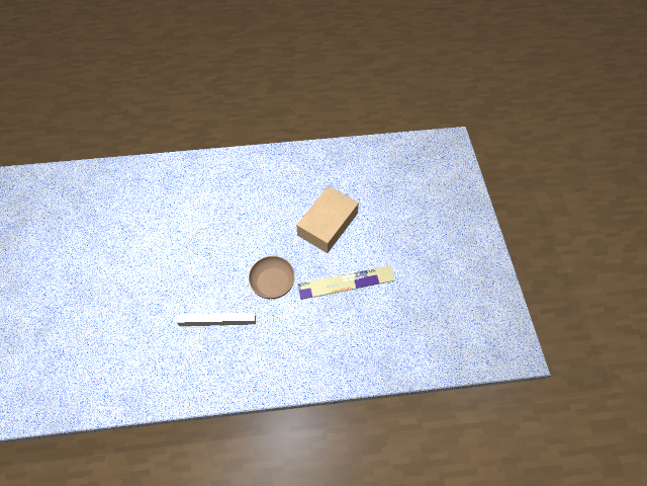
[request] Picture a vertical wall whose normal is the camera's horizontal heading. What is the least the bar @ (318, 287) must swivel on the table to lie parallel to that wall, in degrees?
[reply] 12
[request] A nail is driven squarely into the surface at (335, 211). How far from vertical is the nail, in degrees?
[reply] 0
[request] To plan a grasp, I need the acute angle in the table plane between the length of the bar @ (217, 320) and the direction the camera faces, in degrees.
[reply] 88
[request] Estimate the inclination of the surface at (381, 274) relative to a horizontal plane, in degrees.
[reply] 0
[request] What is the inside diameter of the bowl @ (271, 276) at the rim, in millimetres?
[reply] 86
